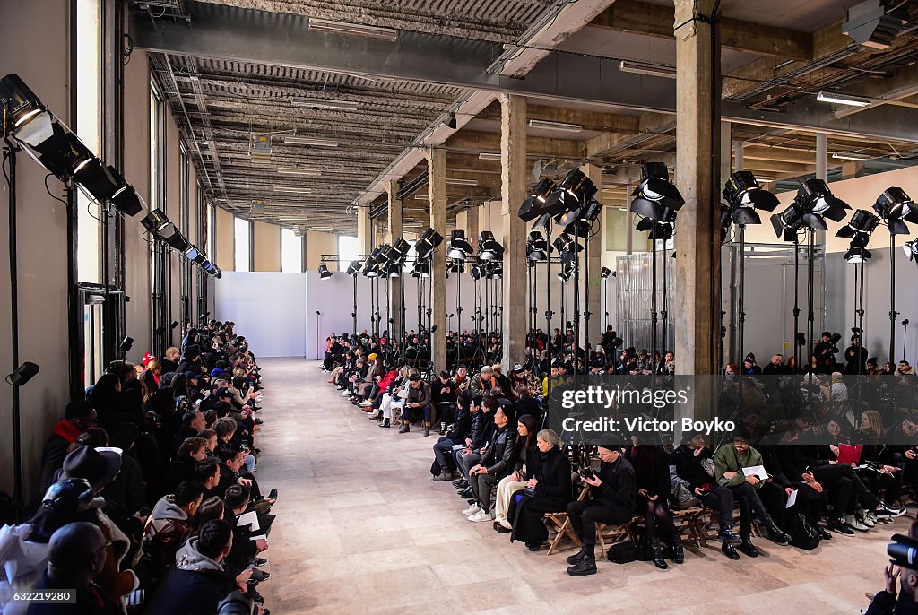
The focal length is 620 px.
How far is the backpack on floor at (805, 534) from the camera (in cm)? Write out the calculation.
Edge pixels: (789, 515), (815, 548)
True size ≈ 34.5 cm
Size in pixels = sqrt((815 - 789)^2 + (548 - 515)^2) = 42 px
Distance from the camera = focal length * true size / size in pixels = 620 * 34.5 / 42 = 509.3 cm
